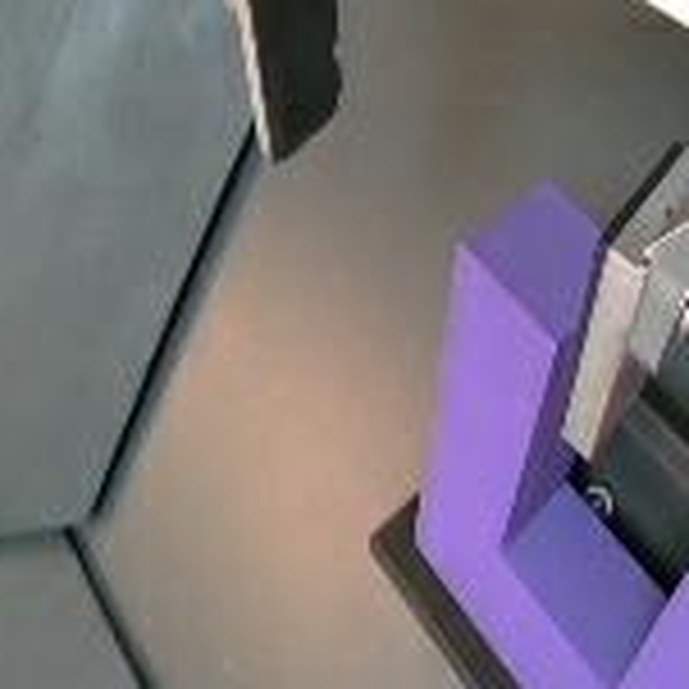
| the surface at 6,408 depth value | 357 millimetres |
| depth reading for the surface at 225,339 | 333 millimetres |
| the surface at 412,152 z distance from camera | 280 millimetres |
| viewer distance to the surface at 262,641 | 310 millimetres |
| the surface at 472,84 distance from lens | 267 millimetres |
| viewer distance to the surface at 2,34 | 312 millimetres |
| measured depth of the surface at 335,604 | 288 millimetres |
